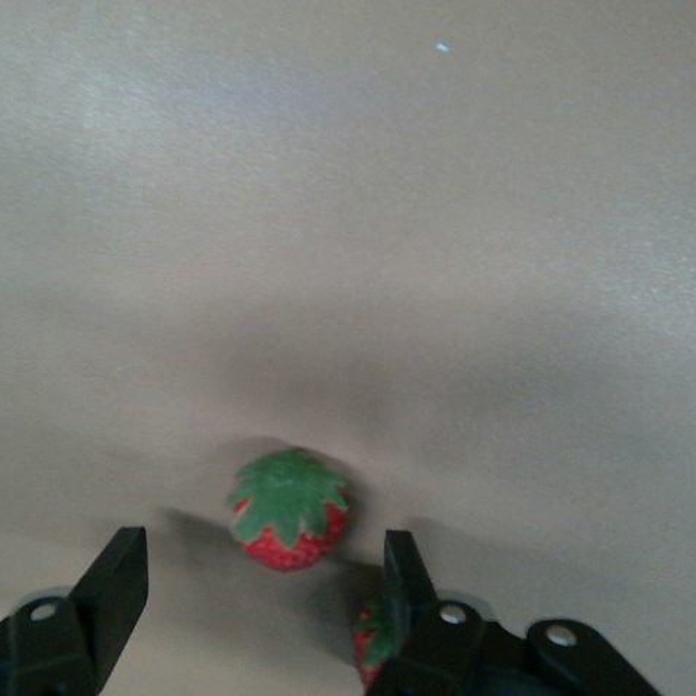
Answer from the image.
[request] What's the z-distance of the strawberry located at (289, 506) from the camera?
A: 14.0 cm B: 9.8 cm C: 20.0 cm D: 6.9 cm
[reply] A: 14.0 cm
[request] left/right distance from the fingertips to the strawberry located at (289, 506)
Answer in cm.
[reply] 0.6 cm right.
